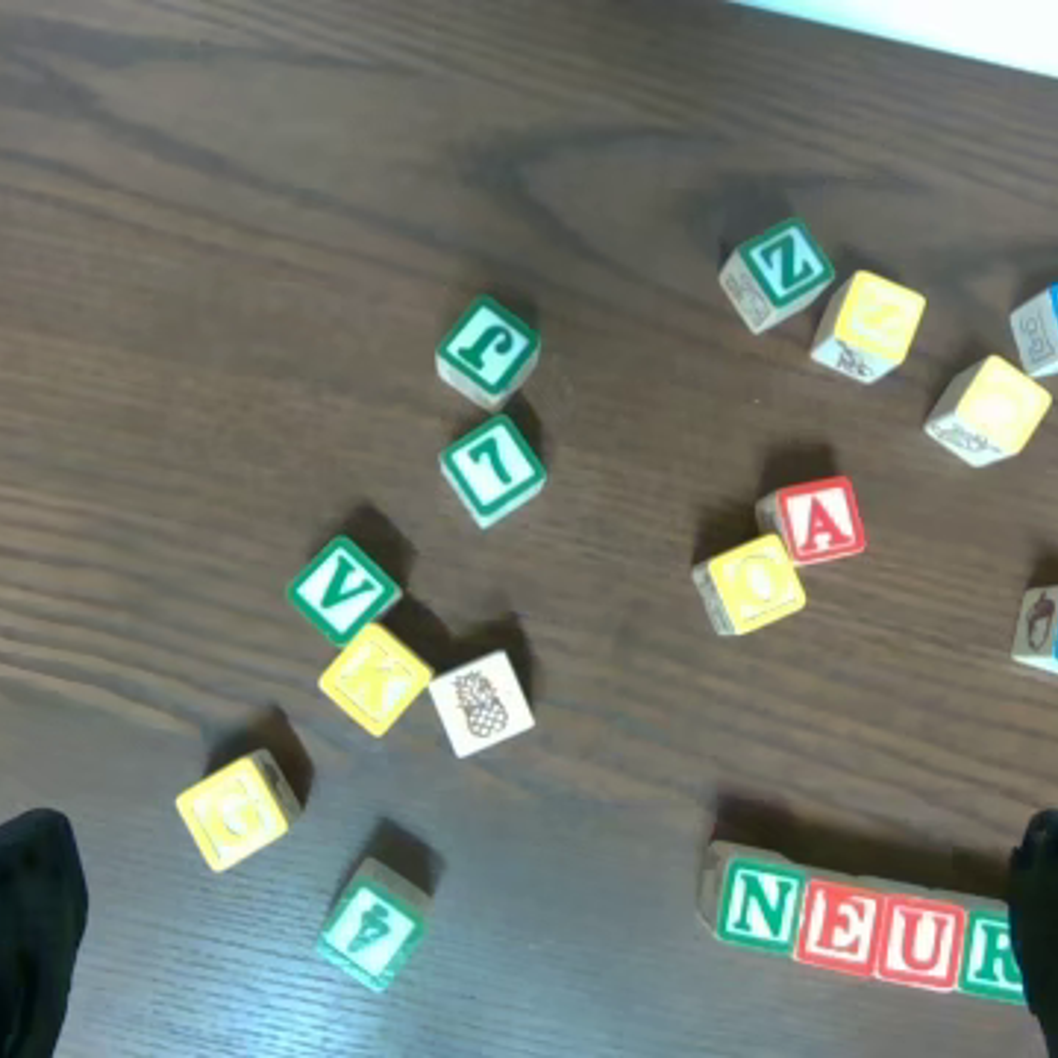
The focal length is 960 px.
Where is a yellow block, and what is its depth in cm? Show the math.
Location: (374, 677)
Endpoints: (343, 650), (406, 707)
Apparent span = sqrt((406 - 343)^2 + (707 - 650)^2) = 85 px
Actual span ≈ 3.1 cm
Depth = focal length * actual span / apparent span = 960 * 3.1 / 85 = 35.0 cm
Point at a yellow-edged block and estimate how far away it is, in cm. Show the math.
Location: (239, 806)
Endpoints: (195, 836), (285, 782)
Apparent span = sqrt((285 - 195)^2 + (836 - 782)^2) = 105 px
Actual span ≈ 3.5 cm
Depth = focal length * actual span / apparent span = 960 * 3.5 / 105 = 32.0 cm
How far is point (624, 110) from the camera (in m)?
0.410
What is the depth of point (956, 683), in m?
0.387
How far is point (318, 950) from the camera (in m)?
0.333
